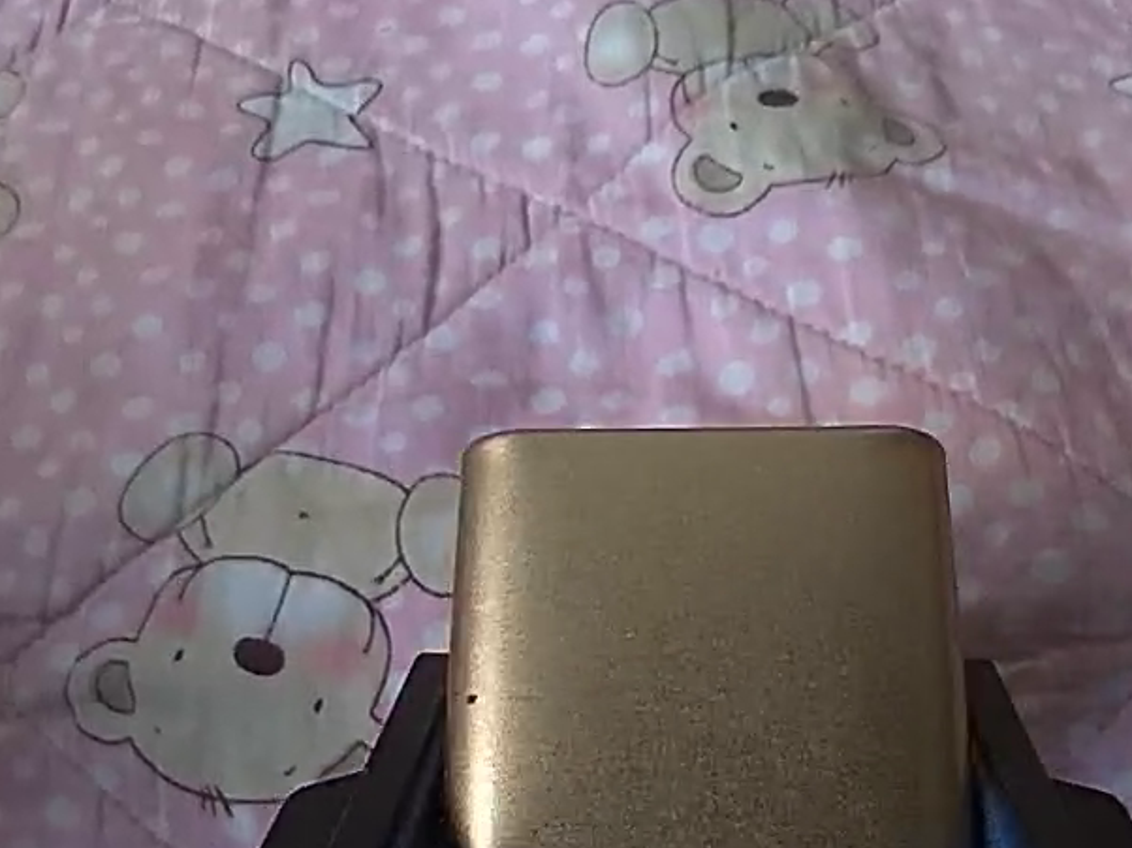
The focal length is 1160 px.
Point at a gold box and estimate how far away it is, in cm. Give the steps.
Pixel: (704, 642)
Edge pixels: (446, 712), (967, 712)
Size in pixels = 967 - 446 = 521 px
Actual size ≈ 4.7 cm
Distance = focal length * actual size / size in pixels = 1160 * 4.7 / 521 = 10.5 cm
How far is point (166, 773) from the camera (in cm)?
14.5
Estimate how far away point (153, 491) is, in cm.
16.7
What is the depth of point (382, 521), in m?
0.167
